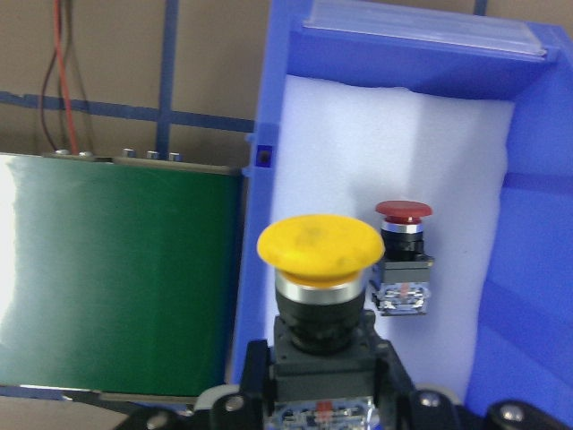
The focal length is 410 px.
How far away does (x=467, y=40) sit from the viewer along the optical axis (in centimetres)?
27.0

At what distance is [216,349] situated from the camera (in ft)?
0.904

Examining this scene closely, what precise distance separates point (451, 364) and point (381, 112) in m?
0.213

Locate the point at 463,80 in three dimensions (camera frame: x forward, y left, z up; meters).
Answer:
(0.299, -0.124, 0.096)

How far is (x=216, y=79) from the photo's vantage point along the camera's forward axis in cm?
31.9

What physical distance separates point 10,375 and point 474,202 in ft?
1.152

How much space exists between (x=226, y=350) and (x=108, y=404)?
99 mm

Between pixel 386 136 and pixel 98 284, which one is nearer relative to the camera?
pixel 98 284

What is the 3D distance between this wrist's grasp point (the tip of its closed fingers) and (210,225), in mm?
135

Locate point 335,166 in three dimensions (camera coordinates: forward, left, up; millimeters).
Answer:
(315, -33, 35)

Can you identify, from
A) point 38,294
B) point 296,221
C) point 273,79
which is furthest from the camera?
point 38,294

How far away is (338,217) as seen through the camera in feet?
0.512

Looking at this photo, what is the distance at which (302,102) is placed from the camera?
305mm

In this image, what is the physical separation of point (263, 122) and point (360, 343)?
10.9 centimetres

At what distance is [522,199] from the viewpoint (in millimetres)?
305

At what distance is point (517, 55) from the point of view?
275mm

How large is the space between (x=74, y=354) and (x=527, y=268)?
31.4cm

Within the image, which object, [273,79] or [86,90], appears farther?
[86,90]

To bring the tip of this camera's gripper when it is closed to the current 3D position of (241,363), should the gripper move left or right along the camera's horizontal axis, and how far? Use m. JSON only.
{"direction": "left", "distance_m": 0.037}

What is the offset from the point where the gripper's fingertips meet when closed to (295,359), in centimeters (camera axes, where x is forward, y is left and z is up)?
(-2.5, 1.0, 1.2)

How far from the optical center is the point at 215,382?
277 millimetres

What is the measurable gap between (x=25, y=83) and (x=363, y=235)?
0.298m

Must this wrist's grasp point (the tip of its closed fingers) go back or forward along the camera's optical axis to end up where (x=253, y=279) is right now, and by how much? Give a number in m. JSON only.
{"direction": "forward", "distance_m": 0.044}

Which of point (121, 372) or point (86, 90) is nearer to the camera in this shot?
point (121, 372)

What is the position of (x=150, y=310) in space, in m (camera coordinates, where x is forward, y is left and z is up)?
(0.270, 0.092, -0.064)

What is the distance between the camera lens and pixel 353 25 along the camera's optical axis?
0.862 ft

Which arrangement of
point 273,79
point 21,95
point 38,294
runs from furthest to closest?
point 21,95 → point 38,294 → point 273,79
